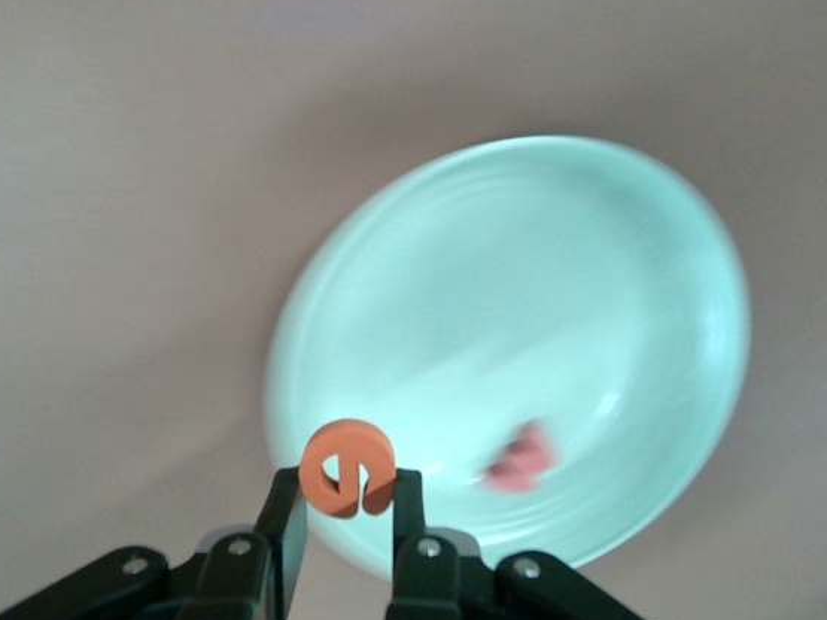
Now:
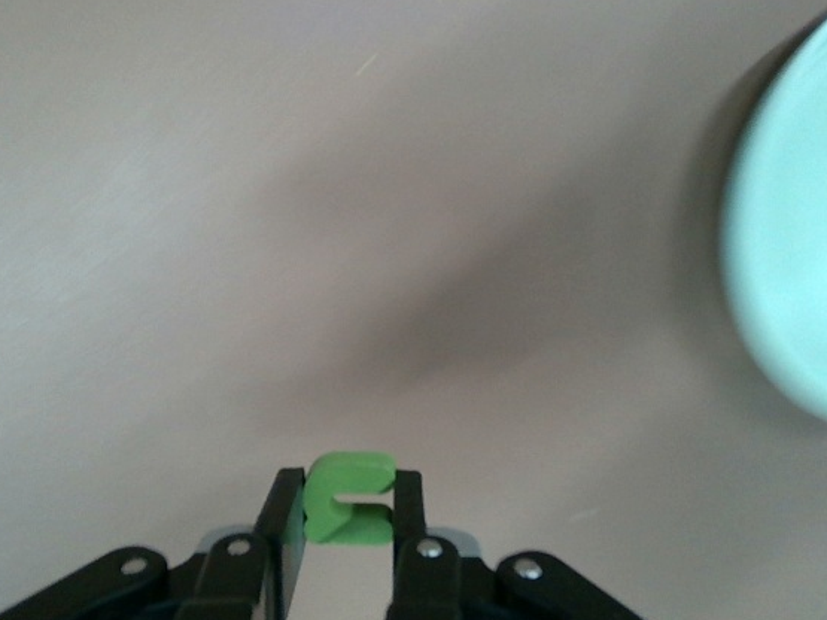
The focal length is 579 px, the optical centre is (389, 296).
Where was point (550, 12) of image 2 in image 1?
[91, 156]
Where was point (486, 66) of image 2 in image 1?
[16, 208]
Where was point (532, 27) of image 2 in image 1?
[70, 170]
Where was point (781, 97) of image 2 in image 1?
[348, 269]
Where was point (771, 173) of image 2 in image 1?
[350, 340]
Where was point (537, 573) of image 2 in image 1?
on the gripper
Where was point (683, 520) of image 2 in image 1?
out of view
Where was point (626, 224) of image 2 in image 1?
[198, 377]
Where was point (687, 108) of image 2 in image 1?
[262, 264]
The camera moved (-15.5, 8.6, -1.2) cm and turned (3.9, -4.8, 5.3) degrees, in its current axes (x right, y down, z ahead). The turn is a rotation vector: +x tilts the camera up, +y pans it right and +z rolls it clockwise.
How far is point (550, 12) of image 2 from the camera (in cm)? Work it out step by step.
Same point in image 1: (91, 156)
Lens distortion: small
Without the rotation = (91, 156) rotated by (-3.9, 4.8, -5.3) degrees = (144, 226)
Shift in x = 144 − 550 = -406 px
Pixels from centre = 144 − 389 = -245 px
Depth = (focal length × move right − pixels from centre × move ahead) ÷ shift = (579 × (-15.5) − (-245) × (-1.2)) ÷ (-406) = (-8974.5 − 294) ÷ (-406) = -9268.5 ÷ (-406) = 22.8 cm
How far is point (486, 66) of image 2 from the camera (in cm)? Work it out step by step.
Same point in image 1: (16, 208)
Lens distortion: small
Without the rotation = (16, 208) rotated by (-3.9, 4.8, -5.3) degrees = (79, 282)
Shift in x = 79 − 486 = -407 px
Pixels from centre = 79 − 389 = -310 px
Depth = (focal length × move right − pixels from centre × move ahead) ÷ shift = (579 × (-15.5) − (-310) × (-1.2)) ÷ (-407) = (-8974.5 − 372) ÷ (-407) = -9346.5 ÷ (-407) = 23.0 cm
